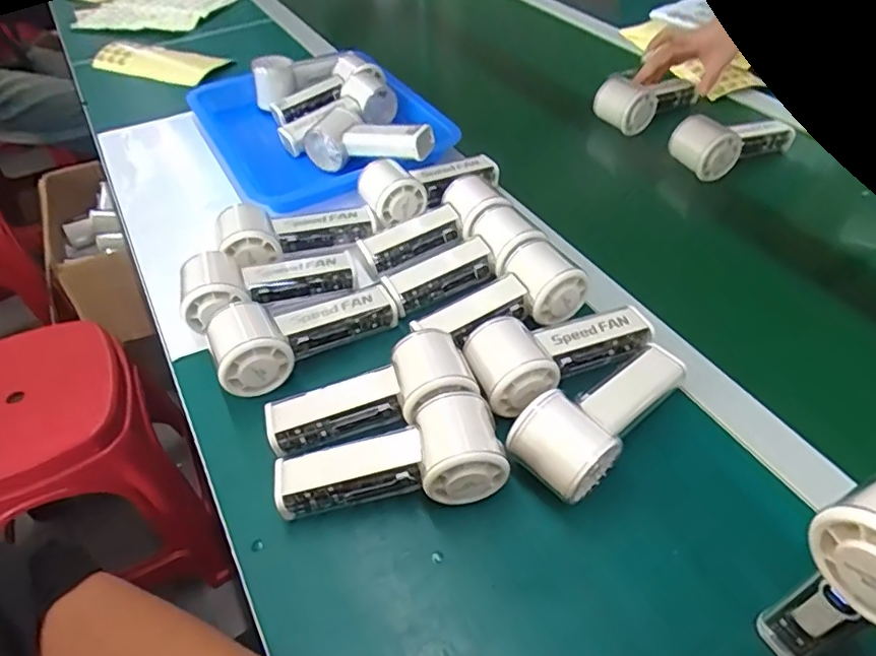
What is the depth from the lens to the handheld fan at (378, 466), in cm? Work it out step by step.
Edge pixels: (280, 512), (496, 435)
Actual size across the line of sight ≈ 16.3 cm
Size in pixels = √((496 - 280)² + (512 - 435)²) = 229 px
Focal length ≈ 570 px
Depth = focal length × actual size / size in pixels = 570 × 16.3 / 229 = 40.6 cm
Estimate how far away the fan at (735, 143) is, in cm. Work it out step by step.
Edge pixels: (668, 141), (787, 150)
Actual size across the line of sight ≈ 13.8 cm
Size in pixels = √((787 - 668)² + (150 - 141)²) = 119 px
Depth = focal length × actual size / size in pixels = 570 × 13.8 / 119 = 66.1 cm
